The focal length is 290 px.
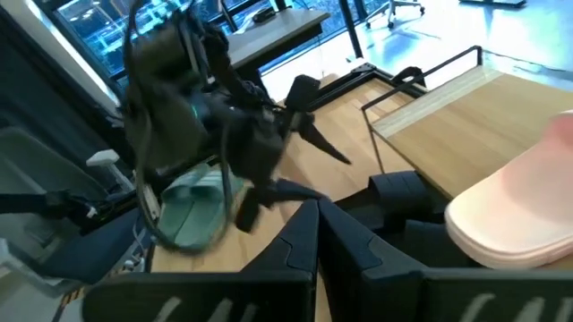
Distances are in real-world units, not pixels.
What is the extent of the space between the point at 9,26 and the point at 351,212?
0.78m

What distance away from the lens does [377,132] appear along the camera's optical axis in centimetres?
42.6

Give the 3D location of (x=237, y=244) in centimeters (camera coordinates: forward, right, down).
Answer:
(58.4, -11.2, 16.6)

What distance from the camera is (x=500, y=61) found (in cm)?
225.7

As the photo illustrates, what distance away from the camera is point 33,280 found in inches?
51.93

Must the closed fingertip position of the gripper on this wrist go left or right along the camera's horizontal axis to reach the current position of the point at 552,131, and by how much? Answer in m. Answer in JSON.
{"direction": "right", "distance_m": 0.224}

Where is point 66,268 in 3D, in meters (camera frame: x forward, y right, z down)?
(1.324, -1.046, 0.490)

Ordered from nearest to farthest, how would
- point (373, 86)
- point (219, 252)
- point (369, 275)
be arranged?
point (369, 275), point (219, 252), point (373, 86)

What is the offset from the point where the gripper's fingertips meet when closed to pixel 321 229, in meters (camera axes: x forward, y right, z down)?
(-0.021, -0.002, 0.002)

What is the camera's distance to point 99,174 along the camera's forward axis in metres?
1.60

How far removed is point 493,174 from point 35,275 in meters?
1.80

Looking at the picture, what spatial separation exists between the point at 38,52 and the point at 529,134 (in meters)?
0.90

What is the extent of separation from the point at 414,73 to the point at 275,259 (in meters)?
0.82

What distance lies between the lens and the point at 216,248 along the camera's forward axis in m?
0.60

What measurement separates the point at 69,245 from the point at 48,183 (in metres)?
0.33

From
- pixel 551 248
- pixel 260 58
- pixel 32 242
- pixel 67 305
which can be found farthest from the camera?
pixel 67 305

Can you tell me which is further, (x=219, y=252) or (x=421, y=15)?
(x=421, y=15)

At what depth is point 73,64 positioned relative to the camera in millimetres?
2996

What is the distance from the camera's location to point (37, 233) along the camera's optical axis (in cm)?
141.2

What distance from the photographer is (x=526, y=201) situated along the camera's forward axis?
0.24 meters

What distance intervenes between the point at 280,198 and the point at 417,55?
292.5 centimetres

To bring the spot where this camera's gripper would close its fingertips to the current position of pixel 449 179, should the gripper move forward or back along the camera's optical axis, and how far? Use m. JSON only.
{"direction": "forward", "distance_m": 0.207}

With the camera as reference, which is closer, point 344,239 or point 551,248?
point 344,239

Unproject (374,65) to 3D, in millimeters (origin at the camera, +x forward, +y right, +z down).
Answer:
(896, 250, -299)

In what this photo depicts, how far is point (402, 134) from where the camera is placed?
15.64 inches

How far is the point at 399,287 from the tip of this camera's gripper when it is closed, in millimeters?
66

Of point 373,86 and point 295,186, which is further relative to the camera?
point 373,86
